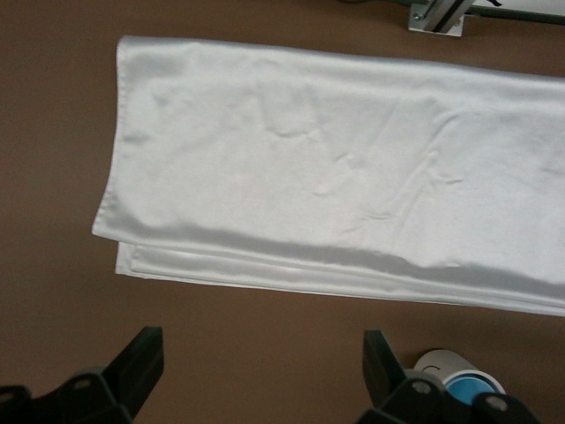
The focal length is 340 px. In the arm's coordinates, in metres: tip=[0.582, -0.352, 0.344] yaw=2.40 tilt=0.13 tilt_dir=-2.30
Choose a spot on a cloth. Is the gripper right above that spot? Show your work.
Cloth: at (279, 168)
Spot straight below the gripper: (279, 268)
Error right in the picture: about 0.002 m
Error up in the picture: about 0.149 m
Picture right, in the arm's axes = (cos(yaw), sin(yaw)) = (cos(2.40), sin(2.40)) = (-0.737, 0.675)
Picture up, in the arm's axes = (-sin(yaw), cos(yaw)) = (-0.675, -0.737)
Move = error right * picture right + error up * picture up = 0.002 * (-0.737, 0.675) + 0.149 * (-0.675, -0.737) = (-0.102, -0.108) m
New position = tip + move = (0.582, -0.352) + (-0.102, -0.108) = (0.480, -0.460) m
Distance to move = sqrt((-0.102)^2 + (-0.108)^2) = 0.149 m
Lined up (within 0.02 m)? 0.149 >= 0.02, so no
